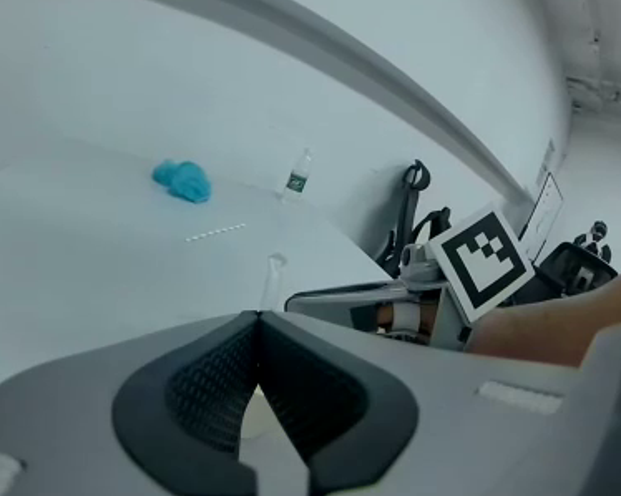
Of the point at (440, 311) and the point at (284, 12), the more distant from the viewpoint is the point at (284, 12).
As far as I can tell, the point at (65, 332) is 0.19 metres from the camera.
The point at (45, 188) appears at a camera distance of 0.31 metres.
The distance between the camera and the point at (339, 198) comes out to 1.37 metres.
The point at (440, 311) and the point at (284, 12) sit about 1.09 metres from each other.
